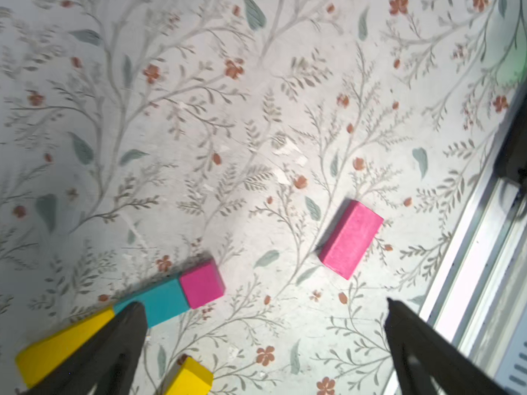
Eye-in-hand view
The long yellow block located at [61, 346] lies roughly 23.5cm from the fingertips.
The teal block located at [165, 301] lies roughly 15.8cm from the fingertips.
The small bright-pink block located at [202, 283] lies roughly 13.8cm from the fingertips.
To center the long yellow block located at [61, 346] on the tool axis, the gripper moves 17.7cm to the left and 13.8cm down.
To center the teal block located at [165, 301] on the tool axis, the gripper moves 8.5cm to the left and 10.4cm down.
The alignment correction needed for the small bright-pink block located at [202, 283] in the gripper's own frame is 5.3cm to the left and 9.0cm down.
